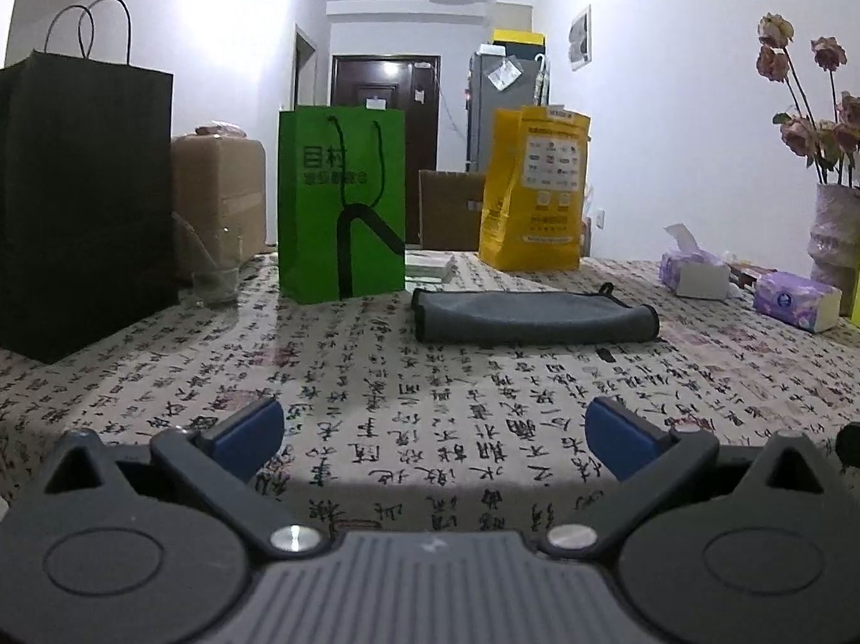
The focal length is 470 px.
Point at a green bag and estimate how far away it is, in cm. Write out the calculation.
Position in the image: (341, 173)
Opposite edges: (278, 205), (404, 205)
Apparent span = 404 - 278 = 126 px
Physical span: about 18.4 cm
Distance from the camera = focal length * physical span / apparent span = 470 * 18.4 / 126 = 68.6 cm
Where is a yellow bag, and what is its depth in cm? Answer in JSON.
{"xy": [534, 187], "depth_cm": 82.8}
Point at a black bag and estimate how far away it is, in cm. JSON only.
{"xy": [74, 138], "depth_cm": 37.7}
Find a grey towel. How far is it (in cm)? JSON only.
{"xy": [489, 318], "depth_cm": 51.9}
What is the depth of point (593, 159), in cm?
235.6
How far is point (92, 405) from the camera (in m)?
0.318
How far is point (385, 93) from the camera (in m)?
4.881
